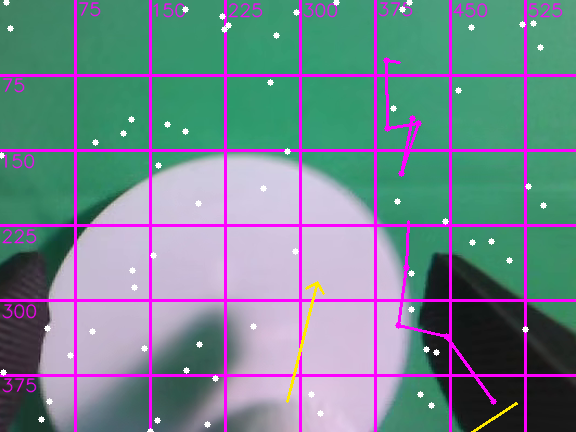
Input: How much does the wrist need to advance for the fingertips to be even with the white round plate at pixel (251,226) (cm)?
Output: 6.3
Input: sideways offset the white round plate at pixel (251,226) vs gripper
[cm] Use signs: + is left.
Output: -0.5
